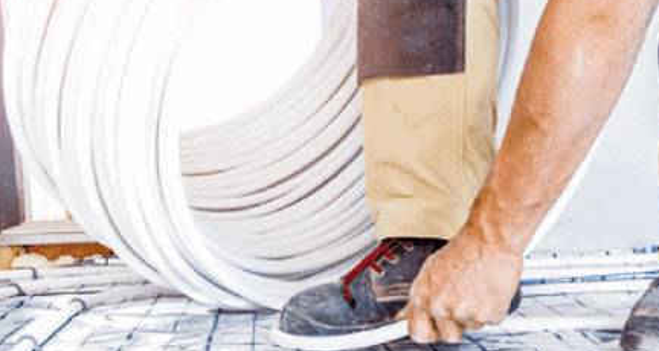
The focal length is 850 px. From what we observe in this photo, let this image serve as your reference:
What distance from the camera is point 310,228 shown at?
1.82m

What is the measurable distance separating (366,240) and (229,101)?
1220mm

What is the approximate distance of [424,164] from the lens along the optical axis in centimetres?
136

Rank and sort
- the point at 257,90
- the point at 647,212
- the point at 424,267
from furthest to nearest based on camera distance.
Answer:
the point at 257,90 → the point at 647,212 → the point at 424,267

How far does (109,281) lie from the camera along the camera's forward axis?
191 centimetres

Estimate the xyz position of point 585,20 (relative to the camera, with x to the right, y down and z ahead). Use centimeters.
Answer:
(28, -17, 92)

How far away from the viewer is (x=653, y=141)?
2.08m

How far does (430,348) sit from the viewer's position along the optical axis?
53.1 inches

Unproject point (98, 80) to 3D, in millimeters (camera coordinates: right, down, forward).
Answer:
(-398, -164, 1501)

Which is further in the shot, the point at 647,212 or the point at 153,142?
the point at 647,212

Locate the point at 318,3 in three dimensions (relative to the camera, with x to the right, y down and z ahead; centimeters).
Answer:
(-3, -53, 263)

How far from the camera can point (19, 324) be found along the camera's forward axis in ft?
5.27

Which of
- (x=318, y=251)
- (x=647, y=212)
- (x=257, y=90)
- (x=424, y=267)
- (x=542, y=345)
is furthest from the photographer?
(x=257, y=90)

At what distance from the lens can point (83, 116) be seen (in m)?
1.51

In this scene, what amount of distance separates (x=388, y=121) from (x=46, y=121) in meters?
0.62

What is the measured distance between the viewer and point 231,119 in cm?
223

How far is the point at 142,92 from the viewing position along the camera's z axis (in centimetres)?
149

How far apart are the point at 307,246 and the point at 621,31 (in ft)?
3.26

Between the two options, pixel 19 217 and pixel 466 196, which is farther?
pixel 19 217

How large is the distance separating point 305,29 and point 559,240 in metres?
1.10

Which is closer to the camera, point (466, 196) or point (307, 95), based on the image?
point (466, 196)

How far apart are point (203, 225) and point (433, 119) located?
0.70 metres

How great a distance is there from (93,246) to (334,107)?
33.6 inches
